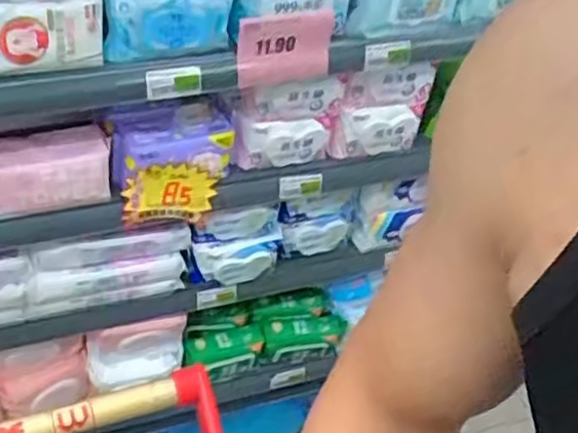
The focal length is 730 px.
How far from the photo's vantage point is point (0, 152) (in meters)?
0.98

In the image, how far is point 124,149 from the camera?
41.35 inches

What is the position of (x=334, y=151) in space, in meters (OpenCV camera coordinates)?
(0.073, -0.108, 1.220)

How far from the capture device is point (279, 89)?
109.7cm

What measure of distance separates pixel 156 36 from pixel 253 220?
406mm

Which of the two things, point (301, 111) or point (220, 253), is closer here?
point (301, 111)

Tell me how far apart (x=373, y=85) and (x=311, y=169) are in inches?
6.69

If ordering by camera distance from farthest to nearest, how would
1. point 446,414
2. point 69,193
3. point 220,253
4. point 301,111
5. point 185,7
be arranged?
1. point 220,253
2. point 301,111
3. point 69,193
4. point 185,7
5. point 446,414

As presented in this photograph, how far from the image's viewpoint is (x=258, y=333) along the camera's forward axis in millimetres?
1443

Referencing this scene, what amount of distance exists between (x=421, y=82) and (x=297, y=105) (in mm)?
216

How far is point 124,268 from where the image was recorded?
1.19m

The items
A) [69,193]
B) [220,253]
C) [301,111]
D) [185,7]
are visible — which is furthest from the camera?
[220,253]

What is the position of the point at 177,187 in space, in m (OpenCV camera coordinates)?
(-0.174, -0.045, 1.114)

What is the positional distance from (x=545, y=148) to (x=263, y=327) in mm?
1232

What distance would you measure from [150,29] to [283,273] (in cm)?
58.7

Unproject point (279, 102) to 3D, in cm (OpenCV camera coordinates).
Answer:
(-1.5, -17.5, 111.2)

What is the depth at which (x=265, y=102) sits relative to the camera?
43.41 inches

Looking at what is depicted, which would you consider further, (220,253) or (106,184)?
(220,253)

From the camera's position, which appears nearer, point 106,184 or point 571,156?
point 571,156

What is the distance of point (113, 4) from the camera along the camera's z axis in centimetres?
92.1

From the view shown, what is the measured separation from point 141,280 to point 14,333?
9.05 inches

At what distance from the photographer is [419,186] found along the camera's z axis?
136.3cm

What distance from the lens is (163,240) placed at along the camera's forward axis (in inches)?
46.58
